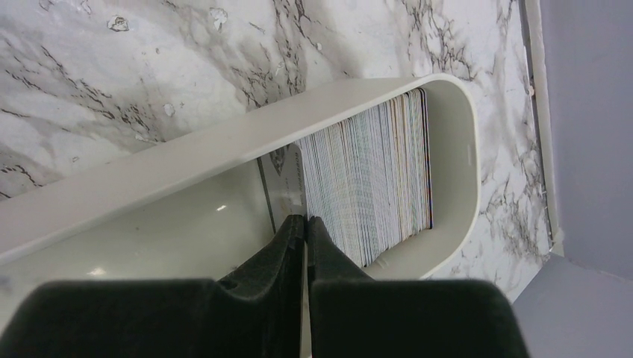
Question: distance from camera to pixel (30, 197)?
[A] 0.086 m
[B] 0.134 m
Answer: B

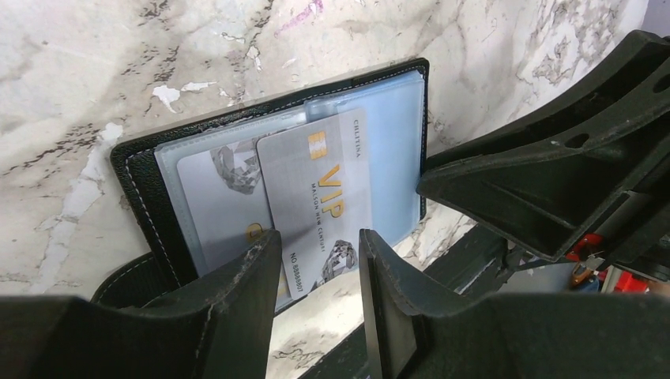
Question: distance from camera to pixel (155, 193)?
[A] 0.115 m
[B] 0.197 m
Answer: A

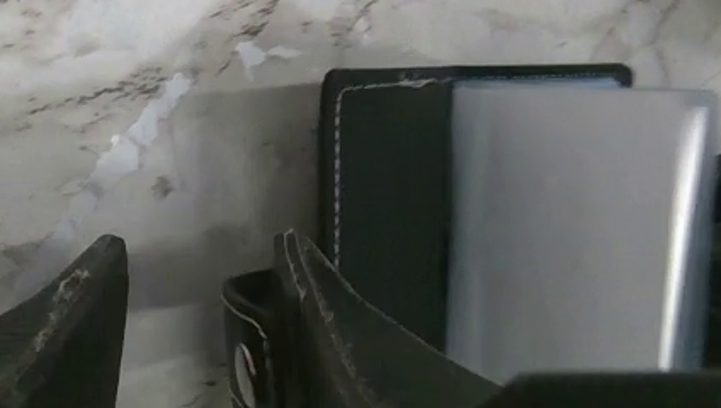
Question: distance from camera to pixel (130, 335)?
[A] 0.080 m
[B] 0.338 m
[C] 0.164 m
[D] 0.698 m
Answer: C

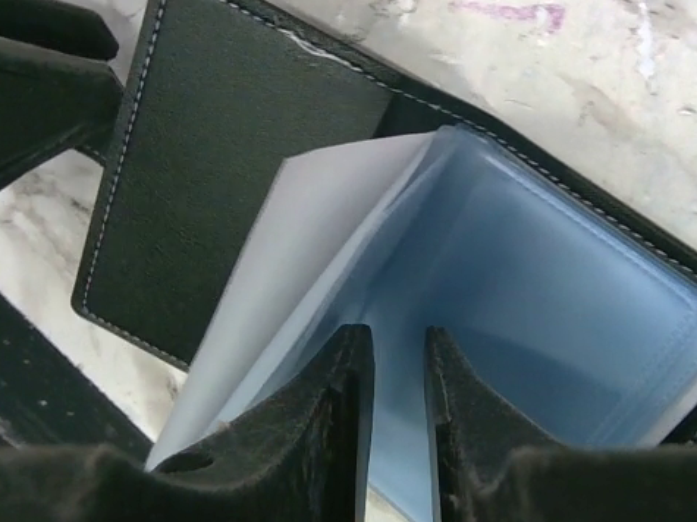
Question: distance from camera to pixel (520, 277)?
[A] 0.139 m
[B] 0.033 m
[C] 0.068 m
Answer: A

